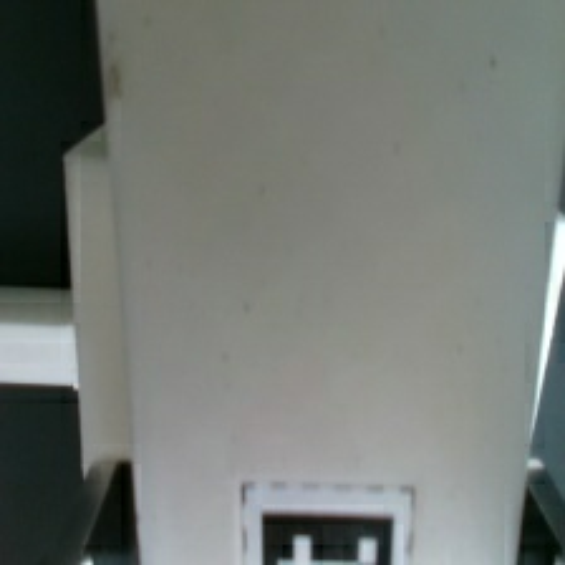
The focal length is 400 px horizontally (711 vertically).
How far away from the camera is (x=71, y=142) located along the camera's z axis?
0.730 ft

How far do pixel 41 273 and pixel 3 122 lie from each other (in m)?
0.051

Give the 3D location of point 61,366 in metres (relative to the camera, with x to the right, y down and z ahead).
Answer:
(-0.122, 0.027, 0.217)

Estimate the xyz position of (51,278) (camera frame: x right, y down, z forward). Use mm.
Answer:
(-139, 0, 238)

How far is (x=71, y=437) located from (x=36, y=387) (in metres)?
0.028

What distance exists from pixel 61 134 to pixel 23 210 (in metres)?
0.035

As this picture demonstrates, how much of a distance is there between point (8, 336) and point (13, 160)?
0.182 ft

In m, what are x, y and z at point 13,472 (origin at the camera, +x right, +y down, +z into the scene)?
(-0.179, 0.072, 0.262)

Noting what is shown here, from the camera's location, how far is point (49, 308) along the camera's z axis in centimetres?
22.2

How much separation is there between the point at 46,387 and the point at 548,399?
31.8 cm

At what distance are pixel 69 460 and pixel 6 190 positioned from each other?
0.102 m

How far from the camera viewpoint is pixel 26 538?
272 millimetres

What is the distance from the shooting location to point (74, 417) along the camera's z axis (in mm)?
255

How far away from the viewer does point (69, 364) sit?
216 mm

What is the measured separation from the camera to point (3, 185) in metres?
0.226

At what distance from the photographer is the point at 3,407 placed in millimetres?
252

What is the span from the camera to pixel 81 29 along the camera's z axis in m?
0.211

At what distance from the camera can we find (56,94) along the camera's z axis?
8.57 inches
